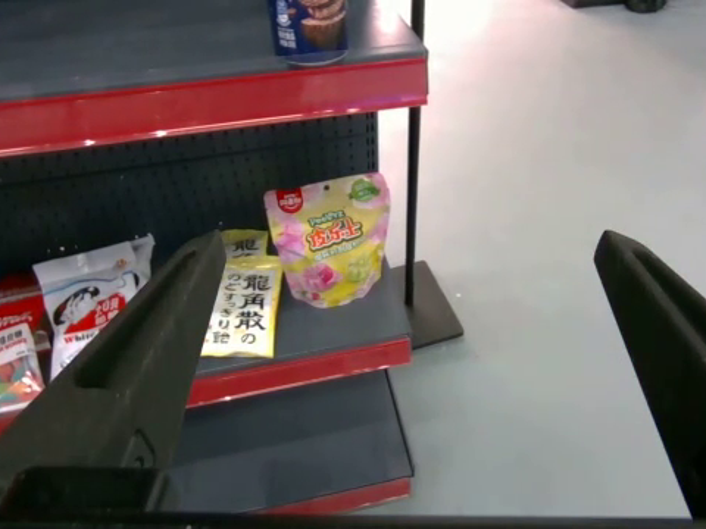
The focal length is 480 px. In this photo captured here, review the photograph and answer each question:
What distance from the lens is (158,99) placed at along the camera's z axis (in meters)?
0.395

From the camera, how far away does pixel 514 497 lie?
1075 mm

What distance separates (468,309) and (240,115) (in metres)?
1.166

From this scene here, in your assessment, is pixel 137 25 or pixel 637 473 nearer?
pixel 137 25

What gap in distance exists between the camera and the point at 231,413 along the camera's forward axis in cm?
108.8

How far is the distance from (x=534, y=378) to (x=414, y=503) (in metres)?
0.468

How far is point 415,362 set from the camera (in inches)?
51.79

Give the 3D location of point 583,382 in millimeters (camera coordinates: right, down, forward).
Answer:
(618, 318, 1268)

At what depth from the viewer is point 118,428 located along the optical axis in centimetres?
7.7

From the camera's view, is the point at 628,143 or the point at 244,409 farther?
the point at 628,143

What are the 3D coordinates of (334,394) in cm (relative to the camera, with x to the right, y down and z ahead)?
(-3.9, 30.2, 111.9)

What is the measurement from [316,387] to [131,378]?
1082 millimetres

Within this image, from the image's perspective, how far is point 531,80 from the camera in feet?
7.826

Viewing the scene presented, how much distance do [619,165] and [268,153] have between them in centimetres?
168.7

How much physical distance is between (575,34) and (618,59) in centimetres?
33.5

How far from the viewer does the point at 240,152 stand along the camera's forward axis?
0.796 m

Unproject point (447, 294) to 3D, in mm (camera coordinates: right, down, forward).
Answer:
(298, 96, 1487)

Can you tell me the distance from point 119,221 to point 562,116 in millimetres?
1978

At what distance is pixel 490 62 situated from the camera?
2515mm

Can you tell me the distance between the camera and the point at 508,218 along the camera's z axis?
5.669 feet

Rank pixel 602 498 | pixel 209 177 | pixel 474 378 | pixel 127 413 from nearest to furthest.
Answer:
pixel 127 413
pixel 209 177
pixel 602 498
pixel 474 378

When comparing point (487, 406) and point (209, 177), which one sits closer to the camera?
point (209, 177)

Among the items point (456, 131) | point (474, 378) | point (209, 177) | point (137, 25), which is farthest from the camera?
point (456, 131)
